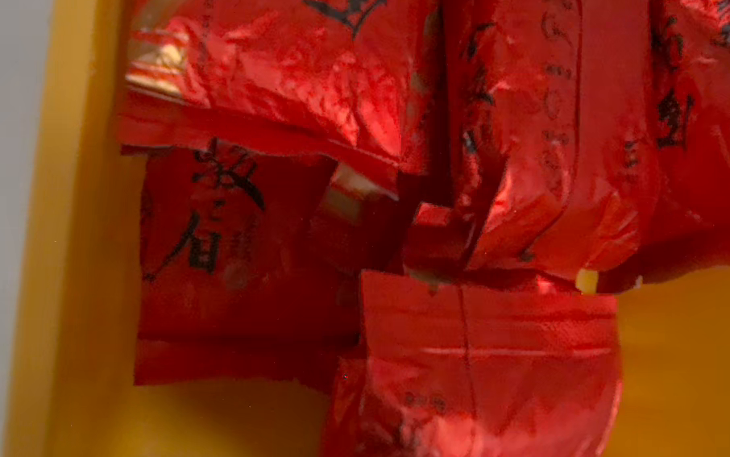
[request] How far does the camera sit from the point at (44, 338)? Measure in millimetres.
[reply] ~72 millimetres
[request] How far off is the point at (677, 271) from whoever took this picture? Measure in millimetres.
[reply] ~132 millimetres
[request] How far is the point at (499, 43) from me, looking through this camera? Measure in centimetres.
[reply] ~11.3 centimetres
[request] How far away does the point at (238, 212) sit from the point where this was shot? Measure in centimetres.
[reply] ~12.1 centimetres
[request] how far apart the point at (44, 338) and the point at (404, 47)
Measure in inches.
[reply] ~3.2 inches
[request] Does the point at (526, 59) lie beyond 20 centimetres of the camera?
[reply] No
